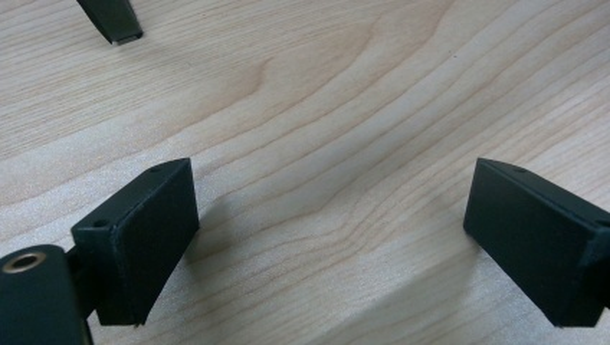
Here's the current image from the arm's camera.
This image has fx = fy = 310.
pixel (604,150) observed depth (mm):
113
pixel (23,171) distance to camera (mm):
106
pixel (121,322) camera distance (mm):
65
